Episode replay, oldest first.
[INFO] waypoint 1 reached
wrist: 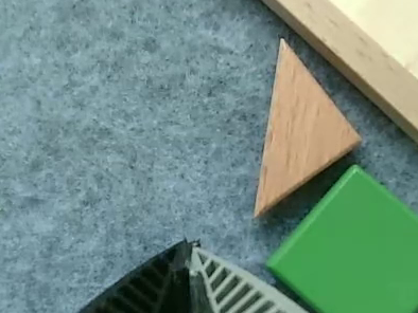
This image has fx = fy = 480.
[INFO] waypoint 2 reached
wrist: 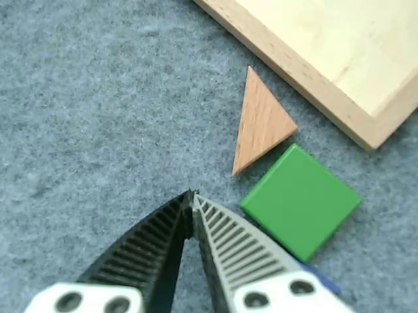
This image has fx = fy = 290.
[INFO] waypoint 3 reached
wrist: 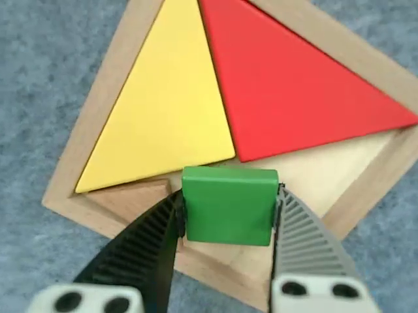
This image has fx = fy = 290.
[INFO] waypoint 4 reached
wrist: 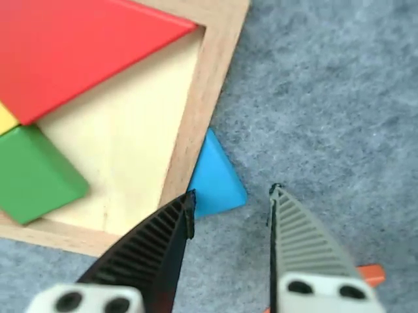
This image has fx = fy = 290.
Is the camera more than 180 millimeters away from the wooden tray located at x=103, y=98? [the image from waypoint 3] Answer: No.
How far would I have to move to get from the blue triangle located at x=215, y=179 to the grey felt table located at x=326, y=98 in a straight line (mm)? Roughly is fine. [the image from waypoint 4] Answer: 51
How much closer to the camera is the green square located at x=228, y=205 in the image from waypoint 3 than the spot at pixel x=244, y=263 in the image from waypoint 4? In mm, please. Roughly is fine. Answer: 35
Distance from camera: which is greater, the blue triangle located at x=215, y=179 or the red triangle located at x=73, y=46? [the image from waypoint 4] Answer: blue triangle
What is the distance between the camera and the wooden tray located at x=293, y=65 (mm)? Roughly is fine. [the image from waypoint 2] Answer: 124
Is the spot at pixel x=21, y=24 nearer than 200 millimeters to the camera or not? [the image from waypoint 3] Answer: Yes.
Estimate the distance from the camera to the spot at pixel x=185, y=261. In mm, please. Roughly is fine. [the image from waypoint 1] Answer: 120
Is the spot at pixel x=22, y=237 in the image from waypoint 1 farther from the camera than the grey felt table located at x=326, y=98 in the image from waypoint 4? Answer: Yes.
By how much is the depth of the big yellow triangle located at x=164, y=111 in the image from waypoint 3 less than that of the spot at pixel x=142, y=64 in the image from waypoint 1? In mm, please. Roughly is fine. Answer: 26
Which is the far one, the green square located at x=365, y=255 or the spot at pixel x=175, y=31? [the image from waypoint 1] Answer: spot at pixel x=175, y=31
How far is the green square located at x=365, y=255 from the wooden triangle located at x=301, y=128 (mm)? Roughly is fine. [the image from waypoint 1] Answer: 35
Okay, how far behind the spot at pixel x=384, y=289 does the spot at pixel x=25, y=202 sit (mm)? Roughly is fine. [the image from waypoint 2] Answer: 22
